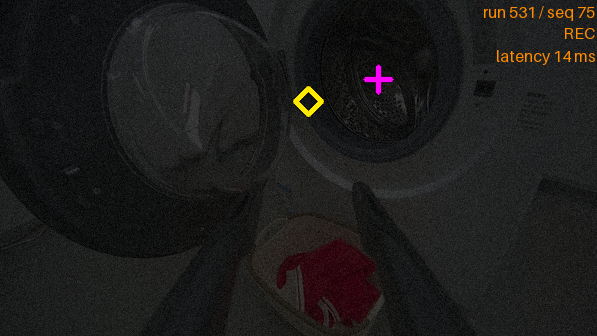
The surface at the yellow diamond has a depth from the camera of 0.530 m.
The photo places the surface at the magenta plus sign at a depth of 0.426 m.
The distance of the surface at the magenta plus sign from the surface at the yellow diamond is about 0.164 m.
